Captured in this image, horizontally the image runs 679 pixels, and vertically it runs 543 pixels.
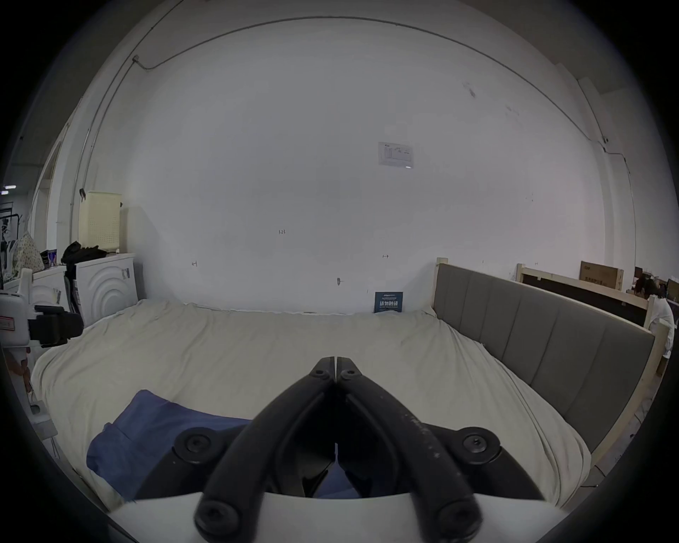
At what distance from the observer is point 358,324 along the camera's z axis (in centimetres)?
98.6

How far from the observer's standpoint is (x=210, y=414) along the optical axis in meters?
0.344

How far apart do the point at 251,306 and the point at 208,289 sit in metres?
0.336

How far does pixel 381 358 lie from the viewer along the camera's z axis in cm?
66.1

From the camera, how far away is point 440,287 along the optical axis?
104.5 cm

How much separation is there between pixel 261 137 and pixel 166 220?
0.912m

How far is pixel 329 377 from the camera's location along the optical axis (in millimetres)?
87

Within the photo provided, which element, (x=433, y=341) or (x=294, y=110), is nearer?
(x=433, y=341)

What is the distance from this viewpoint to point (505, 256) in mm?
1202

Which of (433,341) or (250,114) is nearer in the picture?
(433,341)

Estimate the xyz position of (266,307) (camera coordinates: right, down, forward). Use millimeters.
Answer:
(-457, 224, 1193)

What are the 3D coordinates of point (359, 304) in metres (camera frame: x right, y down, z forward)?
(0.120, 0.197, 1.212)

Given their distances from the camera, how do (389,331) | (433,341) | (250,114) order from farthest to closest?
(250,114) → (389,331) → (433,341)

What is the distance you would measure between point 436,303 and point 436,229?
459 mm

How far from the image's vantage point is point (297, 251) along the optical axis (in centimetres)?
115.2

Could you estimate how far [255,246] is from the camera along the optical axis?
1.137m

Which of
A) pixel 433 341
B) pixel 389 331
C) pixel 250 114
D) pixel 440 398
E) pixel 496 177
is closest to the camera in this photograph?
pixel 440 398

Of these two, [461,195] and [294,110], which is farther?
[461,195]

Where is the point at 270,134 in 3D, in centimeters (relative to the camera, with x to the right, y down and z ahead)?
(-43.5, -86.5, 102.4)

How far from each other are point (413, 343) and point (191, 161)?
1736 mm

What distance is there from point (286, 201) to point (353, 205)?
39.2 centimetres

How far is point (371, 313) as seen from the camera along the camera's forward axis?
1.151 metres

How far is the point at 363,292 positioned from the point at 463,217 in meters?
0.842
